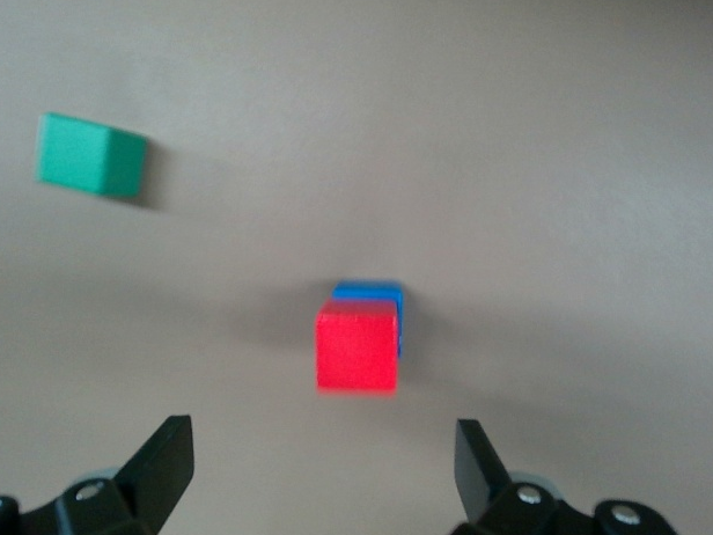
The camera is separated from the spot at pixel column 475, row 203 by 347 mm.
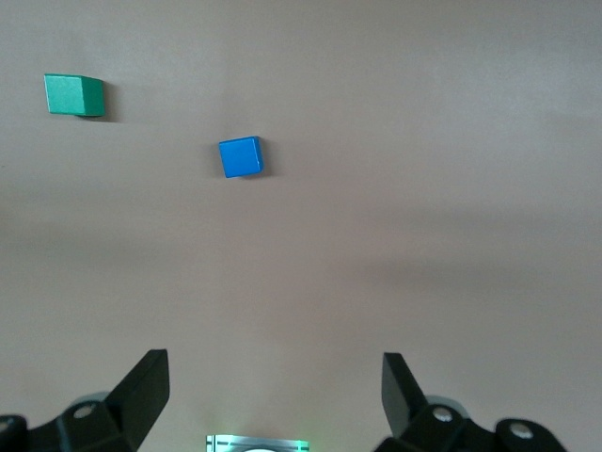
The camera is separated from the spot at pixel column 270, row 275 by 591 mm.
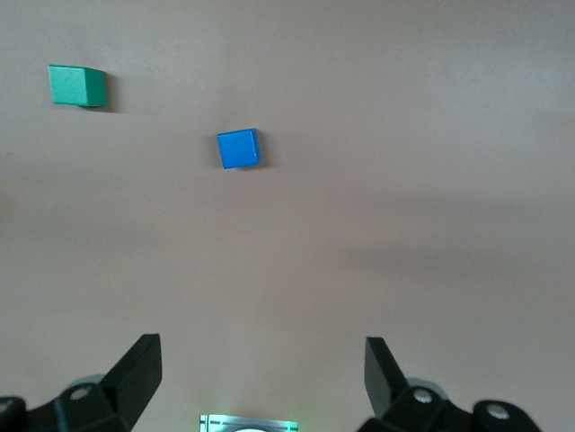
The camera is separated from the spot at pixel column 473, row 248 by 574 mm.
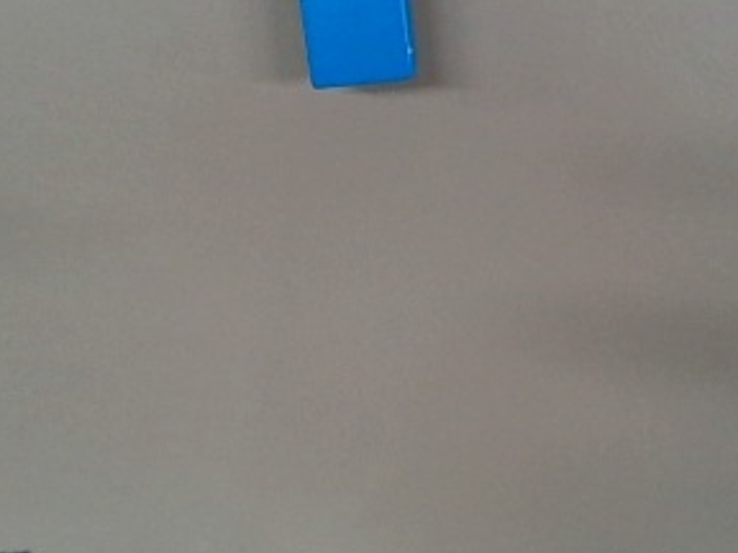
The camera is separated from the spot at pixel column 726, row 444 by 573 mm.
